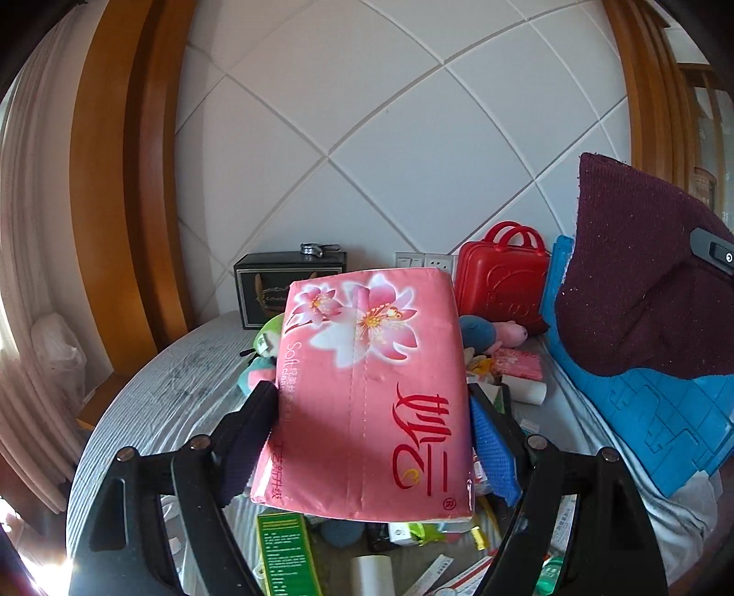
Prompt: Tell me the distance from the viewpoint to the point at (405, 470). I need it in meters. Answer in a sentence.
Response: The point at (405, 470) sits about 0.087 meters away.

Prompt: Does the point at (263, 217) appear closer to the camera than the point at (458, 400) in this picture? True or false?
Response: false

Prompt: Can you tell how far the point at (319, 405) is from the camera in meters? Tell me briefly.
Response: Estimated at 0.104 meters.

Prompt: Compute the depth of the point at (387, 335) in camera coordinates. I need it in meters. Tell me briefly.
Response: Somewhere near 0.118 meters.

